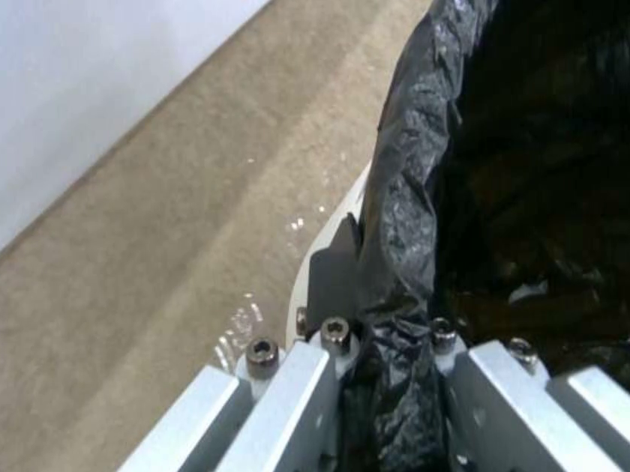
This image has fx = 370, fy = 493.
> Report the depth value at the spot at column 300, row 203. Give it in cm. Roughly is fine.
48
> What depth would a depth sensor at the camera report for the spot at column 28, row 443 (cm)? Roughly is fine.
32
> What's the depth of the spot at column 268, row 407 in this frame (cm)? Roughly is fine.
7
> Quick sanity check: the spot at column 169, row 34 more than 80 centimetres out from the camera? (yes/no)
no
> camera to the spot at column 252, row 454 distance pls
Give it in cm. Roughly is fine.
6
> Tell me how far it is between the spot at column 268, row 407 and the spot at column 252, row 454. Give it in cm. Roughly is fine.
1
